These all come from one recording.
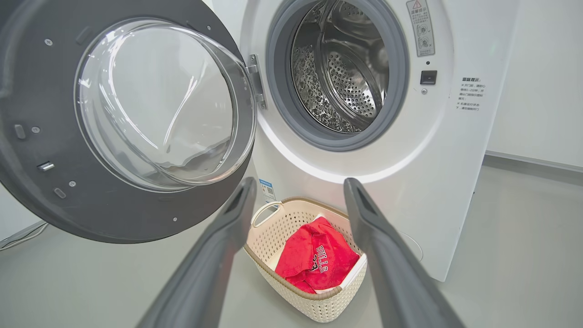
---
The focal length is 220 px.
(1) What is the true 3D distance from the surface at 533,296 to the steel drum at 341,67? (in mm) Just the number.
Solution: 759
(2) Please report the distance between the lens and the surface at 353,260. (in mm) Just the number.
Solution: 500
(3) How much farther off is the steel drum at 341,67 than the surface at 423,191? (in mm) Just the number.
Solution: 310
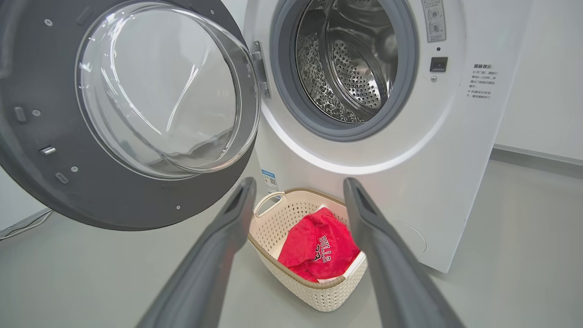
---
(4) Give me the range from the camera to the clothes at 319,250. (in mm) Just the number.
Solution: 507
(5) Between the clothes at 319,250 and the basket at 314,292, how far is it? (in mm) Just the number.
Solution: 107
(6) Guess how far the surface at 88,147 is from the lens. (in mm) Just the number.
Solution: 275
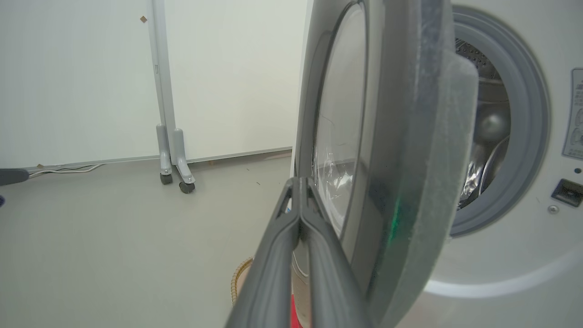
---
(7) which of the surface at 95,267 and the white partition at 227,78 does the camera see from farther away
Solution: white partition at 227,78
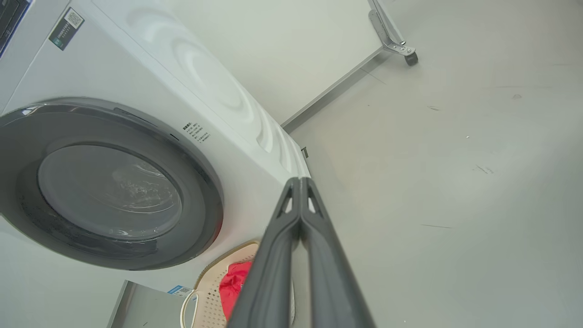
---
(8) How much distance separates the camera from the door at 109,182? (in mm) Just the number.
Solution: 489
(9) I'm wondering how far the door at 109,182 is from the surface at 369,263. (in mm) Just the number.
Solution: 611
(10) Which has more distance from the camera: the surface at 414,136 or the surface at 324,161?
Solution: surface at 324,161
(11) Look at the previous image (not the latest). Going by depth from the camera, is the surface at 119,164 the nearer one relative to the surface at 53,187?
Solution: nope
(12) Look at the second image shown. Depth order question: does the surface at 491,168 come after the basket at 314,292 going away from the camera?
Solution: yep
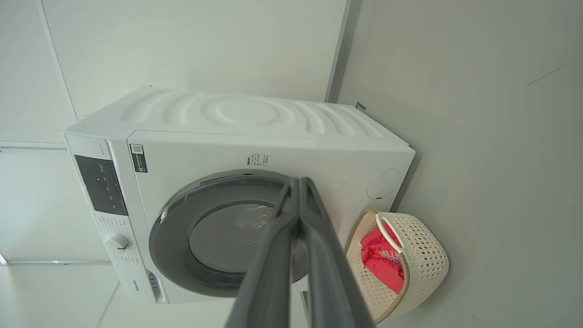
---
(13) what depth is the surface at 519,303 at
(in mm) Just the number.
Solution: 342
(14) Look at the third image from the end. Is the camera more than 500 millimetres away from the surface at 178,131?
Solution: yep
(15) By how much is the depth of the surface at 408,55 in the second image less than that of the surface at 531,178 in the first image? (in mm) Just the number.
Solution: 393
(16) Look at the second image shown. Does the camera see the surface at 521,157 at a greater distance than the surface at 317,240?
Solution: yep
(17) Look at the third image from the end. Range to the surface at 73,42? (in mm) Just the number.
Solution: 808
